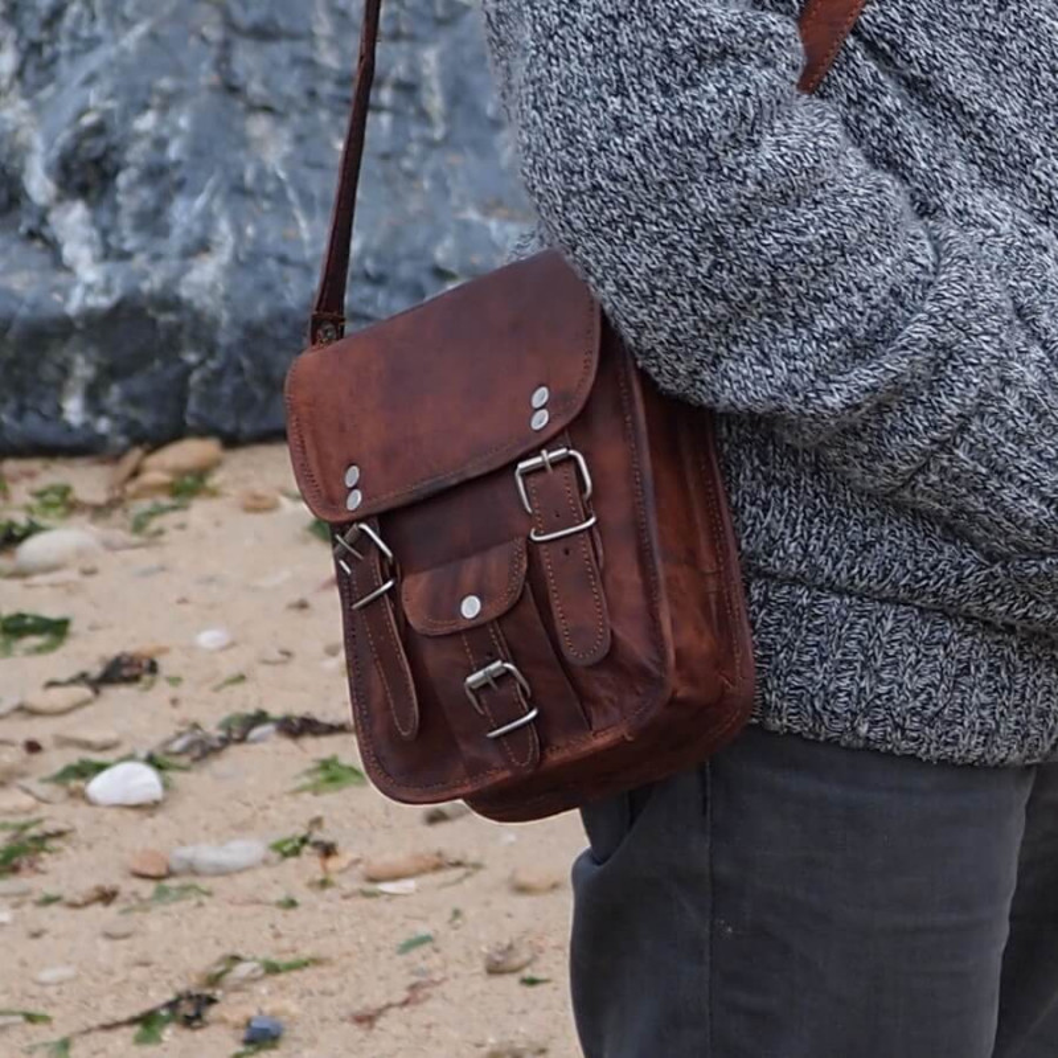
From the viewpoint of this photo, the leather buckle strap at <568, 549> is one hundred fifty-seven centimetres away.
From the viewpoint of this photo, the pebble at <218, 857> is two hundred eighty-seven centimetres away.
From the viewpoint of this photo, the bag flap at <442, 389> is one hundred sixty-five centimetres away.
From the viewpoint of this photo, the metal buckle at <549, 467> is one hundred fifty-eight centimetres away.
From the viewpoint of this photo, the point at <911, 511> is one hundred fifty-five centimetres away.
